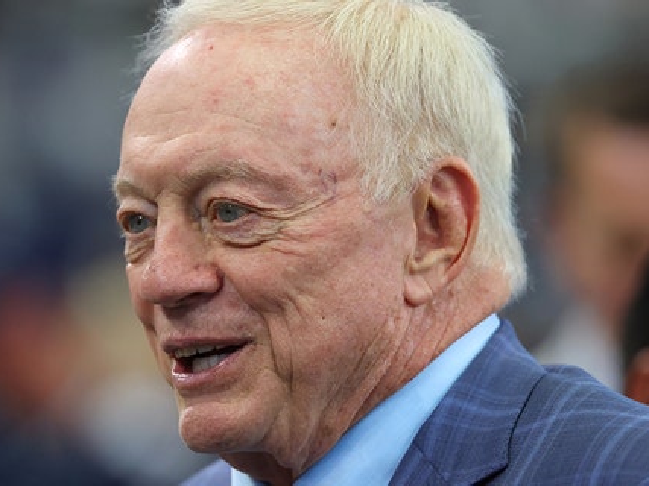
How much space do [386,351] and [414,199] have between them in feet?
0.91

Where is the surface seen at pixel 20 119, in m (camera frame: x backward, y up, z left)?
(-8.44, 0.66, 1.62)

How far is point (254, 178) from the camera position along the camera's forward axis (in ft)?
9.01

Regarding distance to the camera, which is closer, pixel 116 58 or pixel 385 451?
pixel 385 451

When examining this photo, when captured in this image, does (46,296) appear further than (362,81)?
Yes

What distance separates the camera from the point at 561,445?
8.37 ft

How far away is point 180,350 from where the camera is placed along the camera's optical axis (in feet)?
9.30

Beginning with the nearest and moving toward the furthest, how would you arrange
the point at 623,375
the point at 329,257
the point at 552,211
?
the point at 329,257 → the point at 623,375 → the point at 552,211

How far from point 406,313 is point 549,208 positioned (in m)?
3.46

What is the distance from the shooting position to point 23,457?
23.1 feet

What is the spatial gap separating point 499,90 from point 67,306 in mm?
5045

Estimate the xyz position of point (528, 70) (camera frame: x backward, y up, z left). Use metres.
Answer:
(-8.41, 0.92, -1.08)

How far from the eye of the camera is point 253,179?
9.01 ft

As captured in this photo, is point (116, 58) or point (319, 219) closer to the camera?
point (319, 219)

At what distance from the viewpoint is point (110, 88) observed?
336 inches

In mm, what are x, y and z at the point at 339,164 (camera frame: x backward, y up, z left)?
(-2771, 137, -27)

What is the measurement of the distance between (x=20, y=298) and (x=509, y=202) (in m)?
5.09

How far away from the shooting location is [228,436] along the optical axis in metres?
2.75

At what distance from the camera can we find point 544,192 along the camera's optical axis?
6295 millimetres

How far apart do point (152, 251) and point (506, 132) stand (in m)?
0.74

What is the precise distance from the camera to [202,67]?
9.31 ft

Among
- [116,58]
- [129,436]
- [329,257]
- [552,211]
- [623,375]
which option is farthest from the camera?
[116,58]

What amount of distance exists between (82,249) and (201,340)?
5201 millimetres
